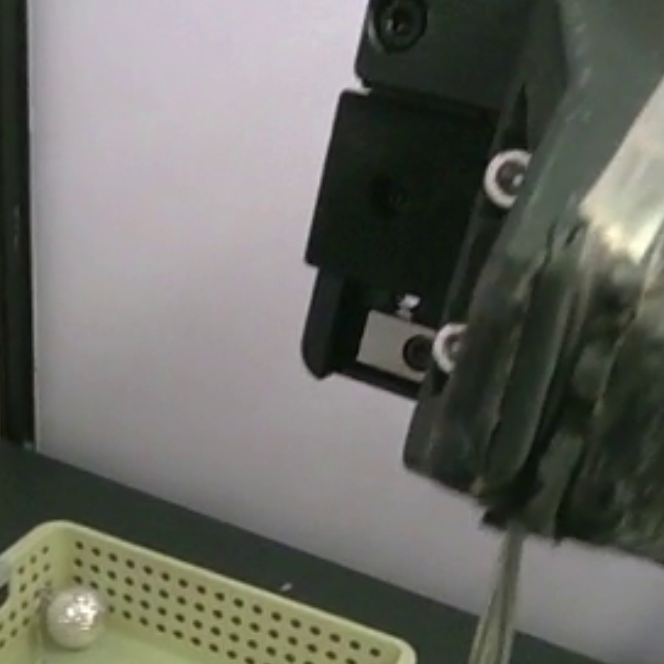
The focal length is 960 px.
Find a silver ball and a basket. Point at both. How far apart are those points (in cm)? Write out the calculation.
Silver ball: at (74, 611), depth ≈ 70.4 cm
Basket: at (201, 643), depth ≈ 71.5 cm
Offset across the image ≈ 9.6 cm
Depth offset = 71.5 - 70.4 = 1.1 cm
Distance = sqrt(offset across the image^2 + depth offset^2) = sqrt(9.6^2 + 1.1^2) = 9.7 cm
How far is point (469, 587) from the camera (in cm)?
87.2
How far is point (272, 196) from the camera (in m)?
0.807
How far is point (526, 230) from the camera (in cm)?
5.8
